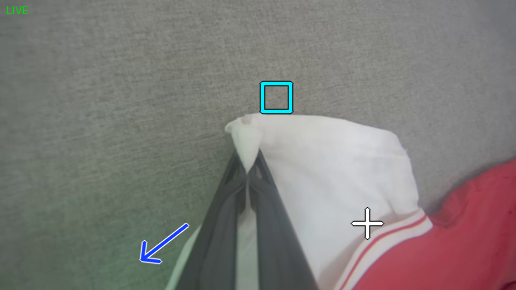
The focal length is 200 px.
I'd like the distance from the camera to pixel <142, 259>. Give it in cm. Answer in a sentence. Pixel <142, 259> lies at roughly 9.6 cm from the camera.
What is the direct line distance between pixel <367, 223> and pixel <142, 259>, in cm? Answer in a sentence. The distance separating pixel <367, 223> and pixel <142, 259> is roughly 13.1 cm.
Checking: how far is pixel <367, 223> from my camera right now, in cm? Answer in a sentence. From the lens, pixel <367, 223> is about 12.6 cm away.
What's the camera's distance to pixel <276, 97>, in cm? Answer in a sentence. From the viewpoint of this photo, pixel <276, 97> is 12.2 cm away.
